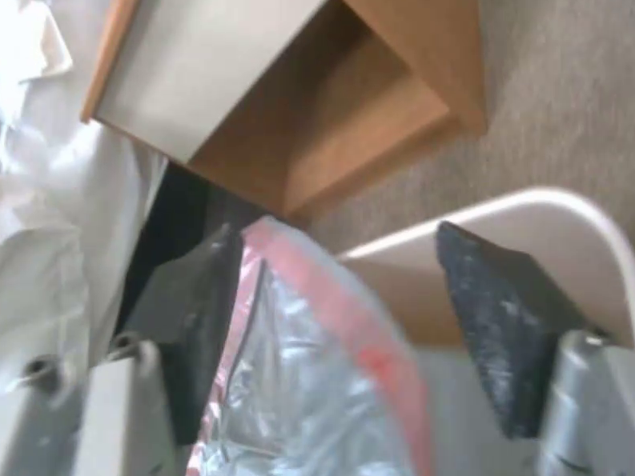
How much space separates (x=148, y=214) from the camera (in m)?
0.682

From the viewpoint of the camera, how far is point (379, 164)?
2.198 ft

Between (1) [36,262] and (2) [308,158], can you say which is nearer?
(1) [36,262]

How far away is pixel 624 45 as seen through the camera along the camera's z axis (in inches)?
18.11

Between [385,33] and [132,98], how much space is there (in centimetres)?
34.7

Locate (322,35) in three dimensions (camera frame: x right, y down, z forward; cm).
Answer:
(0.9, -32.8, 83.7)

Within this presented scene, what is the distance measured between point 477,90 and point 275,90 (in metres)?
0.429

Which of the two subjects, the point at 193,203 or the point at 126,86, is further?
the point at 193,203

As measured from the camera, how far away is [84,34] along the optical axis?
0.647 m

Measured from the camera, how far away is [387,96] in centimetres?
65.0

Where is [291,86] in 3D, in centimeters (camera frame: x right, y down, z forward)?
(-6.0, -25.4, 86.7)

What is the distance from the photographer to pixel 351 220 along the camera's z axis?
2.440ft

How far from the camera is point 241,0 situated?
40.1cm

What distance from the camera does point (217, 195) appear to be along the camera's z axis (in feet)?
2.597

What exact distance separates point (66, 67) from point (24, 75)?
62 millimetres

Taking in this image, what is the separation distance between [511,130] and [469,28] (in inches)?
5.41

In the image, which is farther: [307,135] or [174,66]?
[307,135]

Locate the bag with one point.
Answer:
(302, 404)
